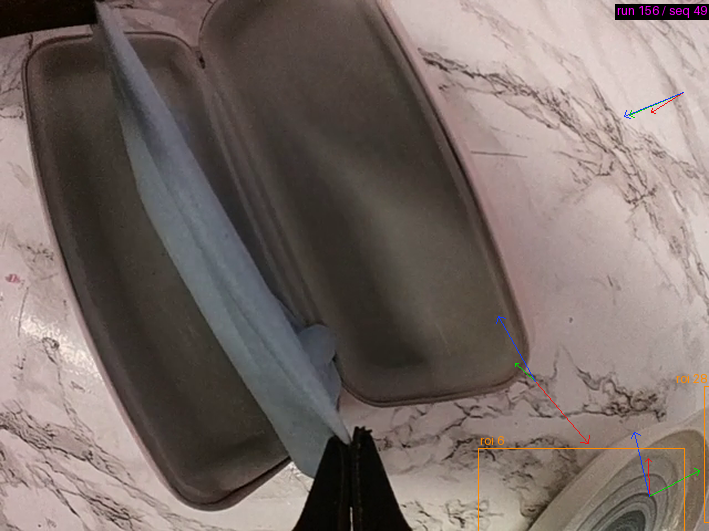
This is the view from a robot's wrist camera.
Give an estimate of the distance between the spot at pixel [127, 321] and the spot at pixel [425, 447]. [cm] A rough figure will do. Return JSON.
{"estimate_cm": 12}
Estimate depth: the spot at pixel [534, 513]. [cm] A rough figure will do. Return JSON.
{"estimate_cm": 15}
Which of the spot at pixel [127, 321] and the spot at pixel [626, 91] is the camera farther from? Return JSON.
{"estimate": "spot at pixel [626, 91]"}
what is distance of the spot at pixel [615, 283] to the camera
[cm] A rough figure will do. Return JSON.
{"estimate_cm": 17}
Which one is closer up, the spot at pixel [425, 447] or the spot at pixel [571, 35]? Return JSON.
{"estimate": "spot at pixel [425, 447]"}
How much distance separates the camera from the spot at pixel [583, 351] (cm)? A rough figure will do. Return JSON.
{"estimate_cm": 16}
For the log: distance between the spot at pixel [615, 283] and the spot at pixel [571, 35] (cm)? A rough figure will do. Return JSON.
{"estimate_cm": 15}
